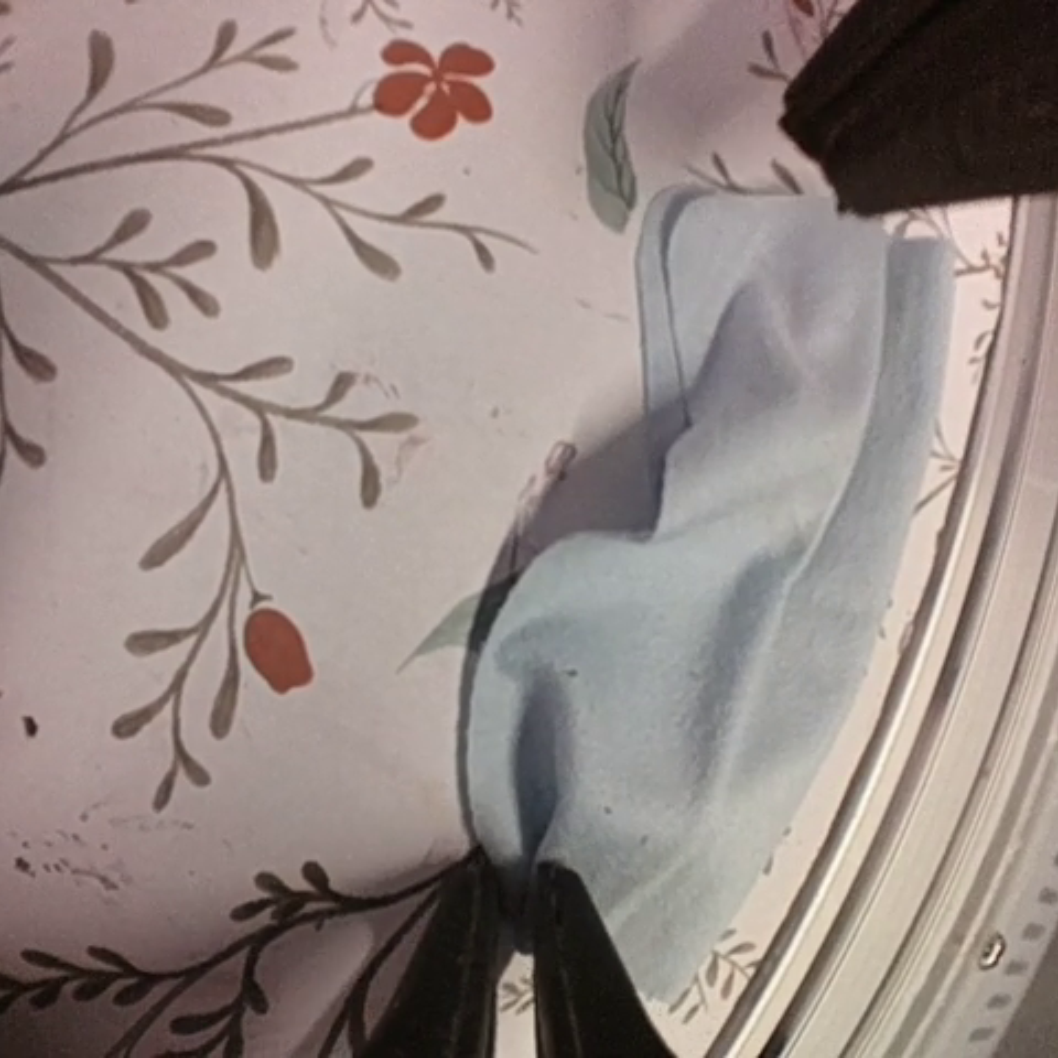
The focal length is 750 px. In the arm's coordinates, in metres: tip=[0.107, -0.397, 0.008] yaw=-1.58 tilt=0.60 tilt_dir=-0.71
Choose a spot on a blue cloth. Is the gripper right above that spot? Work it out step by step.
Blue cloth: at (668, 671)
Going straight down, the gripper lands at: (507, 888)
Offset right in the image: about 0.026 m
Offset up in the image: about 0.029 m
Image right, in the arm's axes = (cos(yaw), sin(yaw)) = (cos(-1.58), sin(-1.58)) = (-0.009, -1.000)
Image up, in the arm's axes = (-sin(yaw), cos(yaw)) = (1.000, -0.009)
Move = offset right * image right + offset up * image up = 0.026 * (-0.009, -1.000) + 0.029 * (1.000, -0.009) = (0.029, -0.026) m
Target = tip + move = (0.107, -0.397) + (0.029, -0.026) = (0.136, -0.423) m
Distance to move = sqrt(0.029^2 + (-0.026)^2) = 0.039 m
Lined up (within 0.02 m)? 0.039 >= 0.02, so no
